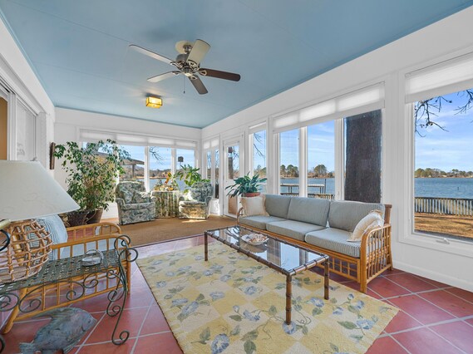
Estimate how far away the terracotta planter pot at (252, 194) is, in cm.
426.0
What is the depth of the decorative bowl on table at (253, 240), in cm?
254.7
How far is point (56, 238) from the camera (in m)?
1.873
